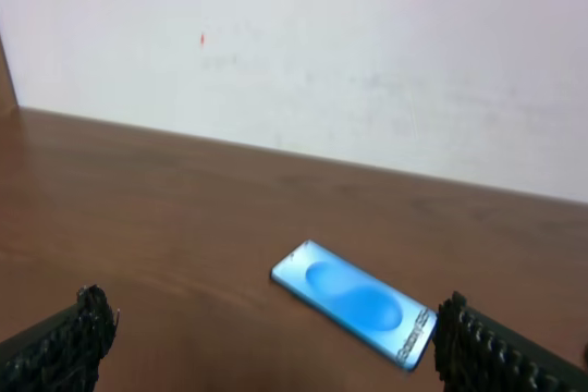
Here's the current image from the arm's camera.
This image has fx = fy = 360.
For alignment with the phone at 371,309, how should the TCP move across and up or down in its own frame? To line the gripper up with the phone at 371,309 in its own frame, it should move 9.4 centimeters to the right and 17.5 centimeters down.
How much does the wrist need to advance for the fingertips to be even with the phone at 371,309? Approximately 18.6 centimeters.
